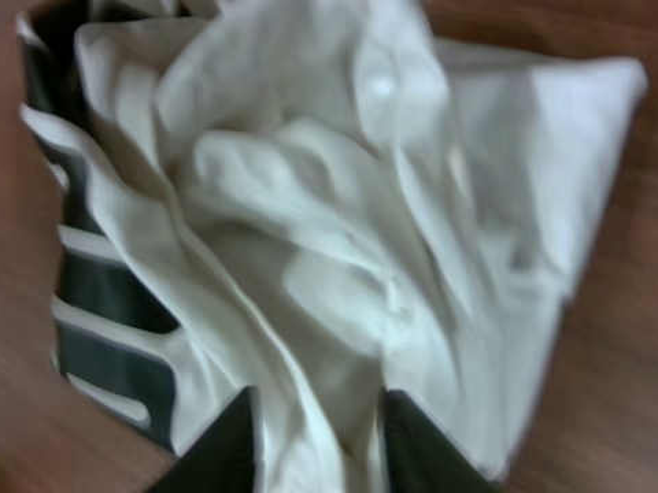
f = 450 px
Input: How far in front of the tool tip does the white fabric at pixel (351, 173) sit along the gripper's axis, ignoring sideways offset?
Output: Approximately 6.4 centimetres
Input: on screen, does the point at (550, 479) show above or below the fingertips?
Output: Below
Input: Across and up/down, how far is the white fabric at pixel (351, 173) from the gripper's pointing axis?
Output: 0.6 centimetres to the right, 3.4 centimetres up
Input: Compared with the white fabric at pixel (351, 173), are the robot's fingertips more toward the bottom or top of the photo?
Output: Bottom
